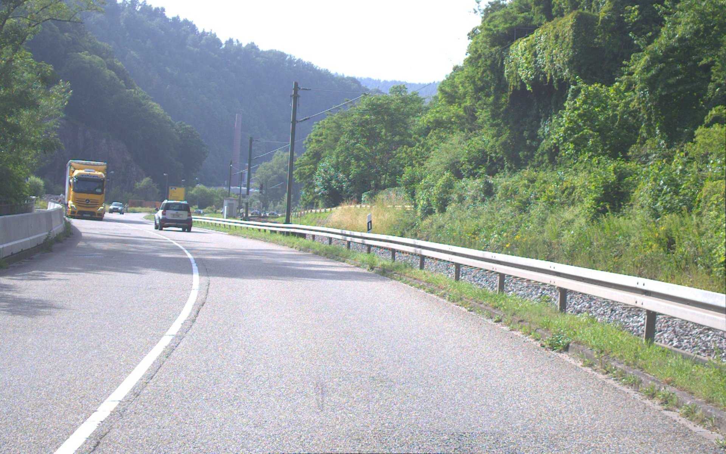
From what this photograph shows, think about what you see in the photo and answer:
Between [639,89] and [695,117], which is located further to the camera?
[639,89]

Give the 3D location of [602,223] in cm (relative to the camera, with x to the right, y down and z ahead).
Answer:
(665, 3, 3563)

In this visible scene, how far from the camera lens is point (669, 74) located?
1566 inches

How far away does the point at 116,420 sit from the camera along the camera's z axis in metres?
9.11

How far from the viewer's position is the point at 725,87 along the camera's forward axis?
4692 cm

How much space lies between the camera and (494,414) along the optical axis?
9692 mm

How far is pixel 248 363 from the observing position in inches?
492

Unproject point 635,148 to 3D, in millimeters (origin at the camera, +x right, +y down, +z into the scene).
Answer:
(9716, -2595, 45727)

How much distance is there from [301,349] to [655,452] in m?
6.12

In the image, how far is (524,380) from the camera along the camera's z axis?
11.6 m

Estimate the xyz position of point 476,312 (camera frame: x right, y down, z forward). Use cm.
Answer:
(170, 132, 1909)

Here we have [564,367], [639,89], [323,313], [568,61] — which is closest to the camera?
[564,367]

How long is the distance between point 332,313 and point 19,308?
14.4 ft

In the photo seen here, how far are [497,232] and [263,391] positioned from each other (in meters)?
37.8

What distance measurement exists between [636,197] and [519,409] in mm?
27262

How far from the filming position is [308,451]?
8.12 metres

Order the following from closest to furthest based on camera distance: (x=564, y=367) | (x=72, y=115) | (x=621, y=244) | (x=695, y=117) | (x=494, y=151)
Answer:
(x=564, y=367)
(x=621, y=244)
(x=695, y=117)
(x=72, y=115)
(x=494, y=151)

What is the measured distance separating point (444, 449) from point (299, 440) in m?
0.97

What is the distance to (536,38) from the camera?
56840 mm

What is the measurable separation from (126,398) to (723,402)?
4533 mm

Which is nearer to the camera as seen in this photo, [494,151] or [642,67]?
[642,67]

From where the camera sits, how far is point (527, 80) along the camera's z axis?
58799mm

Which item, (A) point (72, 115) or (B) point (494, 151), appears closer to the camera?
(A) point (72, 115)
